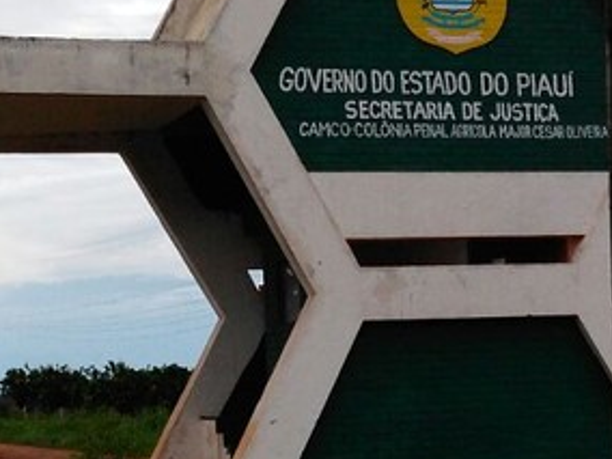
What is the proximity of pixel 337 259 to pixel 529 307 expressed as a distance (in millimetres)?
2117

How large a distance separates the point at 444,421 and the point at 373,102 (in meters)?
3.27

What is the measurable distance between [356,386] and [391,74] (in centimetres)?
317

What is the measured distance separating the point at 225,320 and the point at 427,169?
3.68 meters

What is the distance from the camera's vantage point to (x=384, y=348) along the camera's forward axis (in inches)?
621

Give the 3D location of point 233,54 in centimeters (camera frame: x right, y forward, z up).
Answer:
(-70, 1533, 169)

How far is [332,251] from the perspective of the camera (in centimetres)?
1548

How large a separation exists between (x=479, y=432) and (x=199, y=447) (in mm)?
3734

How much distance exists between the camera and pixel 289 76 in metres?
15.7

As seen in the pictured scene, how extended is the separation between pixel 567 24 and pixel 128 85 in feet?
16.1

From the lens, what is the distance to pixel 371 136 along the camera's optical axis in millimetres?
15982

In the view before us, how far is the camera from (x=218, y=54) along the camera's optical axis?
15.3m

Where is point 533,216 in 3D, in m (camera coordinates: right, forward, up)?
(2.34, 16.45, 0.13)

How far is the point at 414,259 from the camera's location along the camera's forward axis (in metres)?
17.9

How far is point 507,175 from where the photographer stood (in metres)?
16.4

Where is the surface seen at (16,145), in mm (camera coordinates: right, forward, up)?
(-3343, 18238, 970)

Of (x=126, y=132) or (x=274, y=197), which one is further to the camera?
(x=126, y=132)

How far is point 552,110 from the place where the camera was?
16687 millimetres

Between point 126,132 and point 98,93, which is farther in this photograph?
point 126,132

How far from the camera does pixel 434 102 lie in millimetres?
16253

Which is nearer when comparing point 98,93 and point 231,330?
point 98,93
